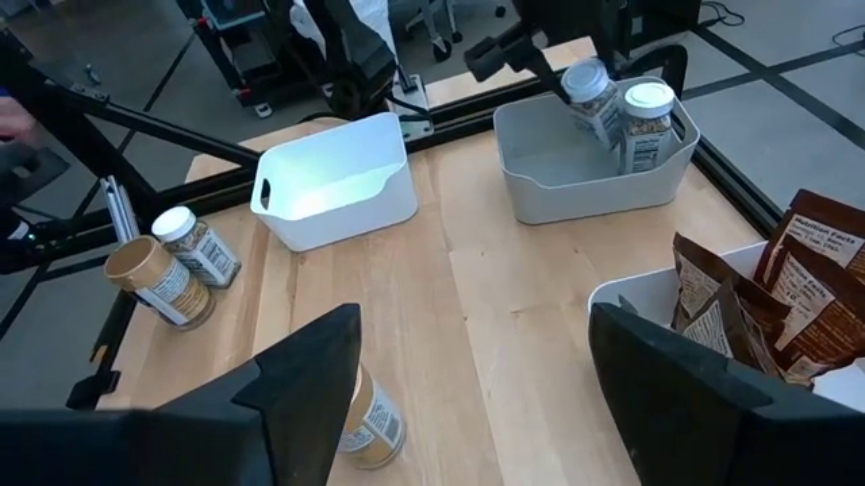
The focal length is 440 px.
Operator: How long is the white-lidded spice jar at x=184, y=234, as best you can tell (inches)? Write numbers in words.
Robot: Four inches
Operator: the white-lidded spice jar at x=184, y=234 broader than 4 inches
True or false?
Robot: False
Operator: What is the depth value of the white-lidded spice jar at x=184, y=234 (inches)? Write numbers in words.
Robot: Nineteen inches
Operator: Tell me how far into the scene the white-topped jar at x=650, y=96 sits, measured from the camera. Use inches. Write numbers in words.
Robot: Seventeen inches
